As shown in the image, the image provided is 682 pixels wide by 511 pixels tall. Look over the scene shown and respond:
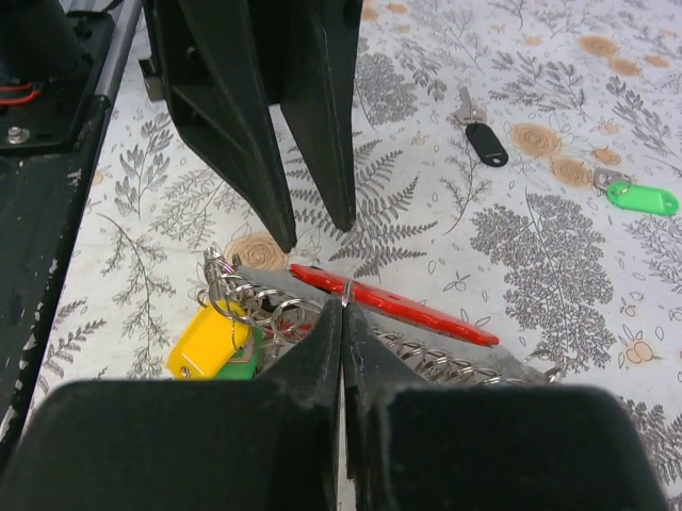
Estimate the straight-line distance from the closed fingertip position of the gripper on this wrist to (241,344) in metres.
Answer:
0.053

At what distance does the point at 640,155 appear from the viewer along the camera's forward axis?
32.1 cm

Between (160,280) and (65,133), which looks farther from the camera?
(65,133)

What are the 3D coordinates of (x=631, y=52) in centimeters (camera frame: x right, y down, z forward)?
(28.4, -20.6, 40.9)

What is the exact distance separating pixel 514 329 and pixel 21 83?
1.333 feet

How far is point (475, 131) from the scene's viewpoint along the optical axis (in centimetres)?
32.9

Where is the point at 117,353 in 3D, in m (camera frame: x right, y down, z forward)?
(-0.120, 0.050, 0.219)

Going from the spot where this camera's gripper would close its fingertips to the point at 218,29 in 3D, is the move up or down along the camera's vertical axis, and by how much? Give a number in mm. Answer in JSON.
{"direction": "up", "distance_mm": 90}

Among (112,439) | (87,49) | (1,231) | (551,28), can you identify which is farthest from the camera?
(551,28)

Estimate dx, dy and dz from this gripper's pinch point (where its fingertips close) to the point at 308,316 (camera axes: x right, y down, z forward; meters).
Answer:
(-0.013, 0.003, 0.014)

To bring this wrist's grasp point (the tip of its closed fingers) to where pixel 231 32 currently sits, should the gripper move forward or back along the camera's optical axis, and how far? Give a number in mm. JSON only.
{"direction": "back", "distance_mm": 19}

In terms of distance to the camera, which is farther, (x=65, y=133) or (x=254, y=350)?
(x=65, y=133)

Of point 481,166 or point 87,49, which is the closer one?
point 481,166

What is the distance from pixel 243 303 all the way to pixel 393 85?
0.272m

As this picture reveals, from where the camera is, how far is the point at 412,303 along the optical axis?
236mm

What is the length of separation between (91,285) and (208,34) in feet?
0.584

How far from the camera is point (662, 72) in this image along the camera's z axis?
39.0cm

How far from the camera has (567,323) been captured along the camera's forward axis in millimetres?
237

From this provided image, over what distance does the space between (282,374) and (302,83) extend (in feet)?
0.417

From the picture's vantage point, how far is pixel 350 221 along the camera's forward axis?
0.171 meters

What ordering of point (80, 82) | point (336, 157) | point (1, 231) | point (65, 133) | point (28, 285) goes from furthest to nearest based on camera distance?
point (80, 82)
point (65, 133)
point (1, 231)
point (28, 285)
point (336, 157)

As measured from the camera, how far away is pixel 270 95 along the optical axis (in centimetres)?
19.1

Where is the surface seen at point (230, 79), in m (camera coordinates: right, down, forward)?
(-0.037, -0.059, 0.134)

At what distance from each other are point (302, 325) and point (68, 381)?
5.71 inches

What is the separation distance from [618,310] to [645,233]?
0.232 feet

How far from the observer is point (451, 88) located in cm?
36.4

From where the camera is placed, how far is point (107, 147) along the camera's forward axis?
0.309 m
